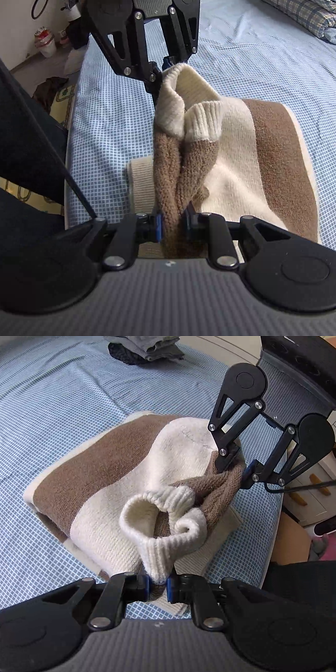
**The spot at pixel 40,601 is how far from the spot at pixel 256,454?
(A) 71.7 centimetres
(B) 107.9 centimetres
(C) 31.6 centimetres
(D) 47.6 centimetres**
(D)

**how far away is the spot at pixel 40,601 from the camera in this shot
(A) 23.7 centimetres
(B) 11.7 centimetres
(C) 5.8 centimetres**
(C)

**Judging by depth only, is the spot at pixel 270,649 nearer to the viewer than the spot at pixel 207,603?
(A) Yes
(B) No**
(A)

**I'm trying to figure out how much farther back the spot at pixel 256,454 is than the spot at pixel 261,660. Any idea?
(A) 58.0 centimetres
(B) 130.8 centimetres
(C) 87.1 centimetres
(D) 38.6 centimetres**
(D)

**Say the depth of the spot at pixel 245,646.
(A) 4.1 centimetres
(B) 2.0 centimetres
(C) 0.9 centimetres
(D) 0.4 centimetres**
(A)

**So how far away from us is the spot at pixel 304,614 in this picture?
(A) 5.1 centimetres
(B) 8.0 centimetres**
(A)

